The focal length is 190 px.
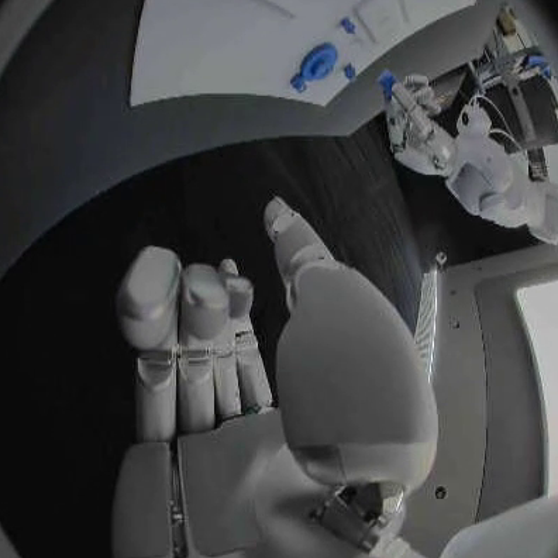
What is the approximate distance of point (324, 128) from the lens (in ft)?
1.75

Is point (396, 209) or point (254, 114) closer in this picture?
point (254, 114)

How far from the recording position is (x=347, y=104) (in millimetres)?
429

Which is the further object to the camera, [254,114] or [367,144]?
[367,144]

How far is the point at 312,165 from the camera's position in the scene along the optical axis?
107.2 centimetres

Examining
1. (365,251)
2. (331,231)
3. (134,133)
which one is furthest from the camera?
(365,251)

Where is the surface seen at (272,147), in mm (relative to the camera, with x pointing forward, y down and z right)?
(873, -529, -28)

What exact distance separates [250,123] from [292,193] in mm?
639

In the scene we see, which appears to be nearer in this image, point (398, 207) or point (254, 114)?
point (254, 114)

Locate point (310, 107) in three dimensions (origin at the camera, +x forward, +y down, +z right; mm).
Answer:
(363, -308, 72)

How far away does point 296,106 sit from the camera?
330mm

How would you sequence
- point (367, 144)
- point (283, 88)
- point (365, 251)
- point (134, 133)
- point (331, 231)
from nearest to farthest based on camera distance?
point (134, 133), point (283, 88), point (331, 231), point (365, 251), point (367, 144)

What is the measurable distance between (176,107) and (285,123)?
26.8cm

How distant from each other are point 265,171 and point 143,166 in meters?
0.66

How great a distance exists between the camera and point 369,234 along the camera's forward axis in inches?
58.30

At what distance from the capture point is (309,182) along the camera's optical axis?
1.03 meters

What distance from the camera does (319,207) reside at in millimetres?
1061

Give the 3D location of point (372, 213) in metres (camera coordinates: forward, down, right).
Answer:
(1.578, -0.487, 0.845)

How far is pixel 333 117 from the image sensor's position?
1.563 feet

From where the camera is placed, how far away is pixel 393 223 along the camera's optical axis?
6.518 feet

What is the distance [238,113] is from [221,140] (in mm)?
59

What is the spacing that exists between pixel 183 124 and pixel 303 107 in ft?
0.85

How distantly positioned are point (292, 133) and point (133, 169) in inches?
15.06
